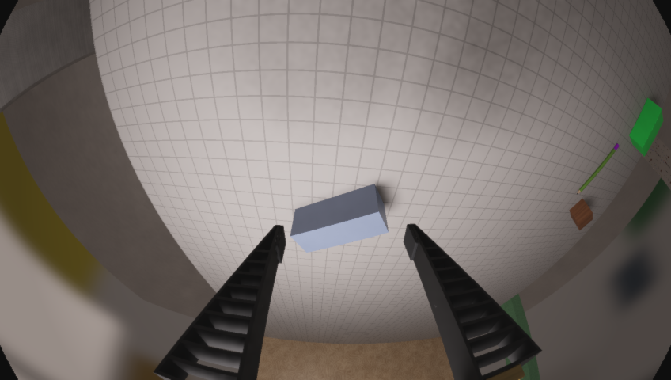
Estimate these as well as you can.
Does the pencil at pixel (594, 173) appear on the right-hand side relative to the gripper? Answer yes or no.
yes
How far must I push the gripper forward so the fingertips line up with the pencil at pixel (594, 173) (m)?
about 0.081 m
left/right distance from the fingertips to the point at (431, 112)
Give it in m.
right: 0.082 m
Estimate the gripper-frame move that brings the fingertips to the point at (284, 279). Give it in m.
left: 0.099 m; down: 0.259 m; forward: 0.186 m
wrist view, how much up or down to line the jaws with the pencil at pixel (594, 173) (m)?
up: 0.012 m
